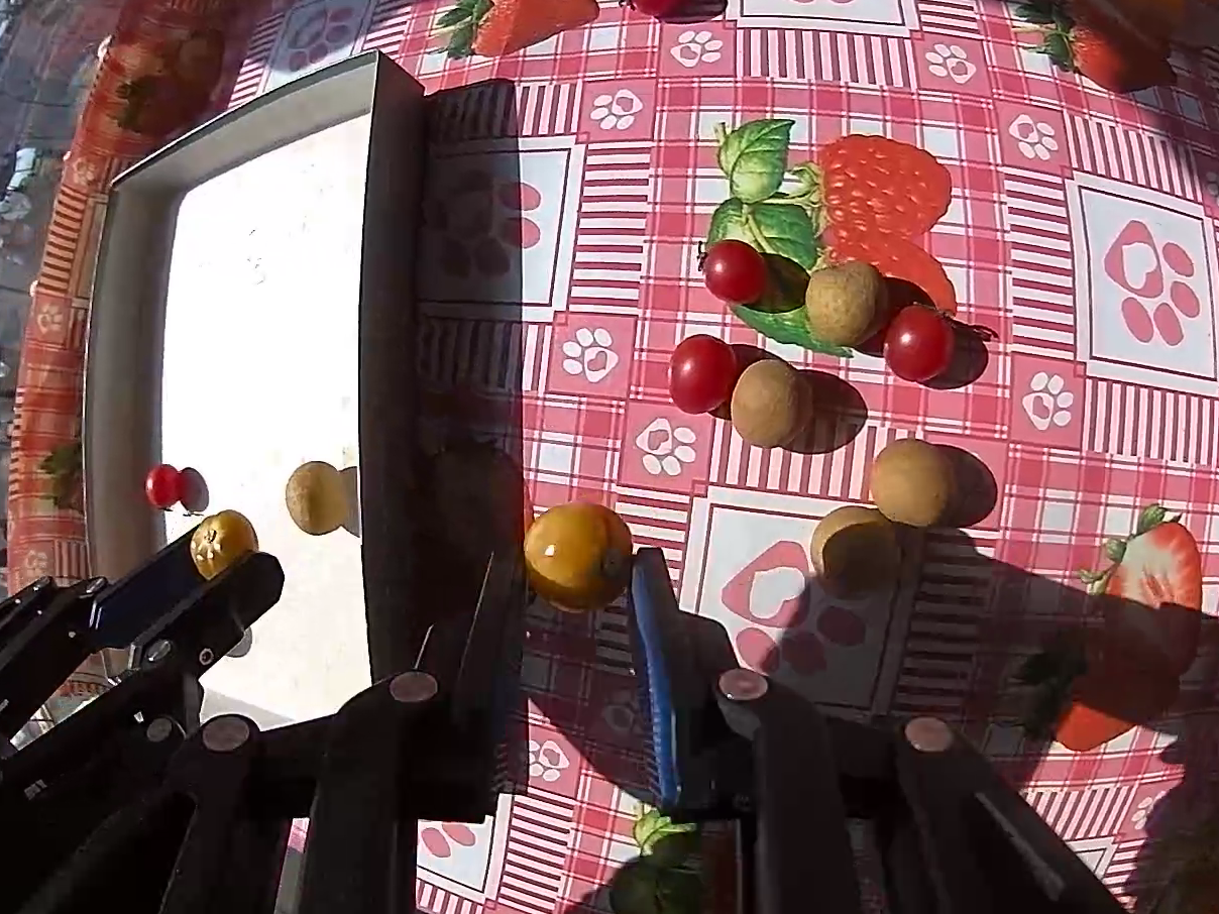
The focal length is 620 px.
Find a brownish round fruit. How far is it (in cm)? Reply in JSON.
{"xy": [770, 404], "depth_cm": 16.7}
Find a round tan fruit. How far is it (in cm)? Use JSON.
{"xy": [910, 477], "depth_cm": 15.2}
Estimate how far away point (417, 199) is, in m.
0.23
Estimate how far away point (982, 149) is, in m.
0.17
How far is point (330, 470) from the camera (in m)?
0.22
